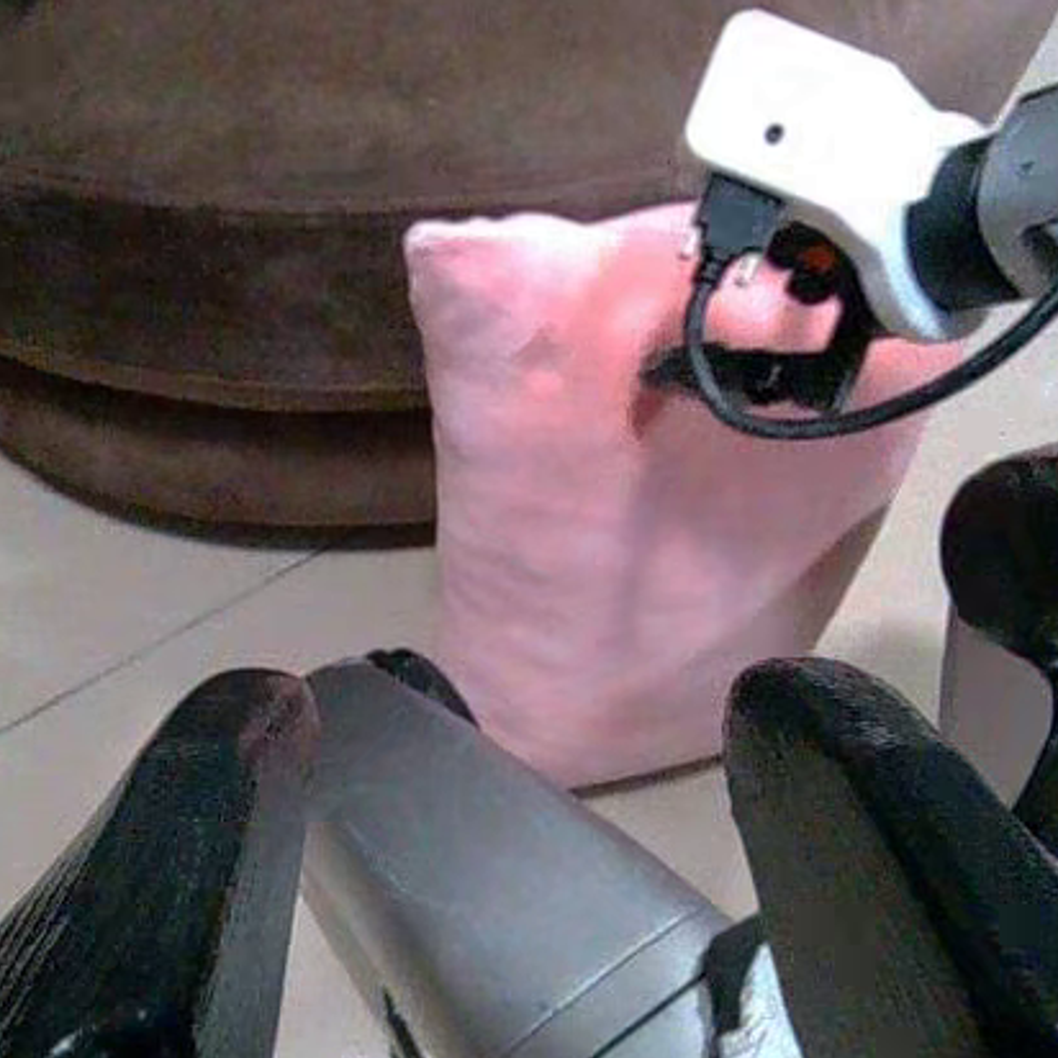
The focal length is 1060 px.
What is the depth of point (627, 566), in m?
0.504
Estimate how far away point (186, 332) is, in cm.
55.9
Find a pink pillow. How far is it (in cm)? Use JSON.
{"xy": [638, 550], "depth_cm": 49.7}
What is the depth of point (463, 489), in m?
0.510
